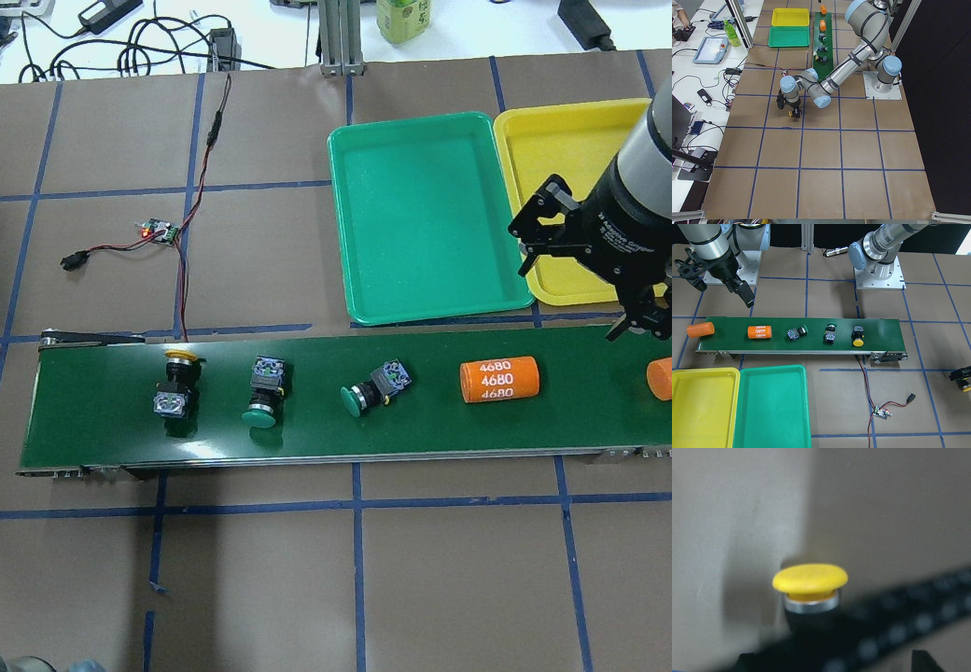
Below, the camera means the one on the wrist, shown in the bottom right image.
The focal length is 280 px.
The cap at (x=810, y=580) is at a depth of 0.141 meters.
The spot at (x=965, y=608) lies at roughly 0.180 meters from the camera.
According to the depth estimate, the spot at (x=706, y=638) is 0.176 meters from the camera.
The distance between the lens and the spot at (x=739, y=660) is 0.138 meters.
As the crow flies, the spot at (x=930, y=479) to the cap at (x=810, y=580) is 0.093 meters.
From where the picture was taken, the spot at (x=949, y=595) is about 0.178 meters away.
